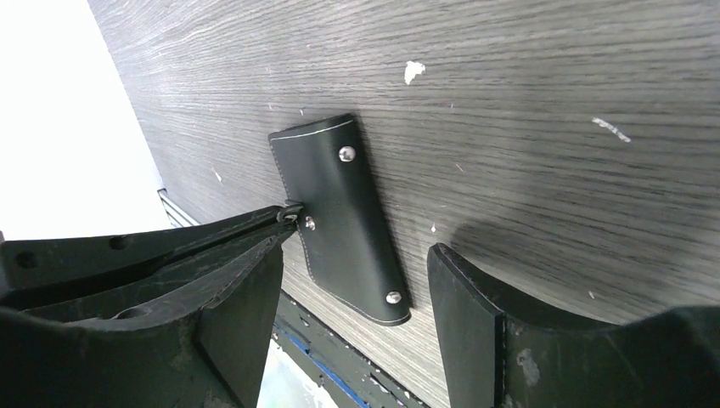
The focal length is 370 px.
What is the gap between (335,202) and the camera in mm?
175

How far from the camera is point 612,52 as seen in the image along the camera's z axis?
0.083 meters

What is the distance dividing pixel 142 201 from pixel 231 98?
0.529 m

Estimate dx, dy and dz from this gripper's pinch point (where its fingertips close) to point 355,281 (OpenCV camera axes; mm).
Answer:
(0, 23, 43)

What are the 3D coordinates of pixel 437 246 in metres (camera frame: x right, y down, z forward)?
(0.028, 0.015, 0.135)

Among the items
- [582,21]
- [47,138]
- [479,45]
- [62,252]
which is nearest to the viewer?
[582,21]

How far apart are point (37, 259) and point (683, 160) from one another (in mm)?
216

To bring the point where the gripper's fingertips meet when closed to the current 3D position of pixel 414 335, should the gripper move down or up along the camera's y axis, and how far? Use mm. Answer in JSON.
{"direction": "down", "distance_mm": 54}

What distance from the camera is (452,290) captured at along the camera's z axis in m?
0.109

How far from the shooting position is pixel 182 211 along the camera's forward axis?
0.581 metres

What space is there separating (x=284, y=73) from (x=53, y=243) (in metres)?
0.130

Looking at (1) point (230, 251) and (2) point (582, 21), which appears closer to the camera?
(2) point (582, 21)

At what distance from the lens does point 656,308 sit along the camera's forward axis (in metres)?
0.098

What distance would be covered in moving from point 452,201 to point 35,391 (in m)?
0.124

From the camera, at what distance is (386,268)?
0.581 feet

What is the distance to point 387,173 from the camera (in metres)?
0.162

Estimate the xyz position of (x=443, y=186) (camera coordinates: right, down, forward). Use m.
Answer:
(0.031, -0.007, 0.140)

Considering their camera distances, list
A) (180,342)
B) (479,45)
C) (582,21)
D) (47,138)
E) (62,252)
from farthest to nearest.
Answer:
(47,138) > (62,252) > (479,45) > (582,21) > (180,342)

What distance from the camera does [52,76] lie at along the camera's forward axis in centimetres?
54.7

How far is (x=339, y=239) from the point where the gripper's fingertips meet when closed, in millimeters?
38

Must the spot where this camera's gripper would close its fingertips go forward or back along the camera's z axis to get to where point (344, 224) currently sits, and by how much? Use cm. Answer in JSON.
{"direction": "forward", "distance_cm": 2.7}

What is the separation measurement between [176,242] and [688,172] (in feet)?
0.633

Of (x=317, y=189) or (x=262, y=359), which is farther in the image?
(x=317, y=189)

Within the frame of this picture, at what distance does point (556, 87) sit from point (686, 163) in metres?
0.034

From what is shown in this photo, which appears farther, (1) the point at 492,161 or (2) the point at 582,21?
(1) the point at 492,161

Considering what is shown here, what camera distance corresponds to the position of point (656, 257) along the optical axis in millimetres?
93

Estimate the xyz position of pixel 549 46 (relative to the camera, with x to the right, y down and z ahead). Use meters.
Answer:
(0.048, -0.040, 0.093)
